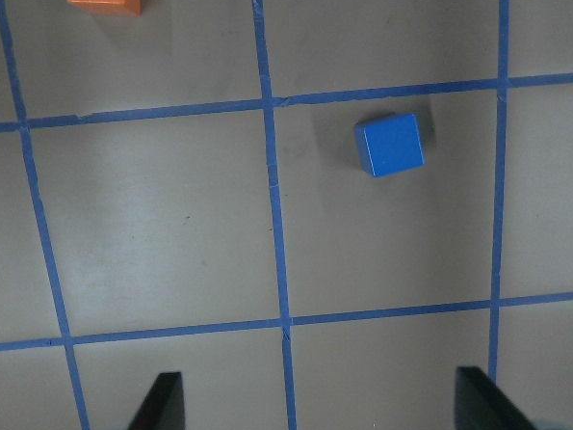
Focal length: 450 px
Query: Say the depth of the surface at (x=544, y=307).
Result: 0.509 m.
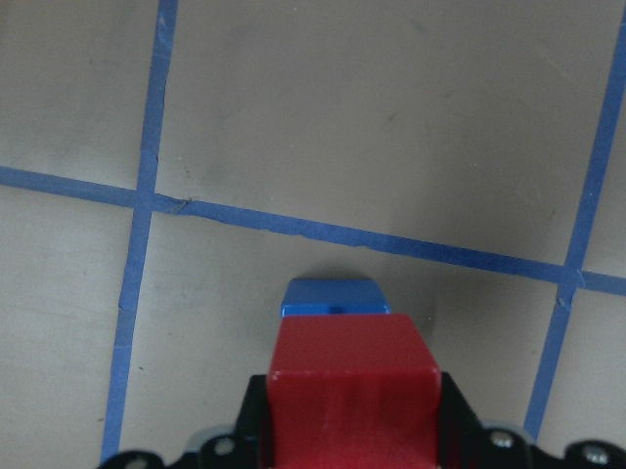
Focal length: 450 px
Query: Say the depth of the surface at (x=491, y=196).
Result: 0.245 m.
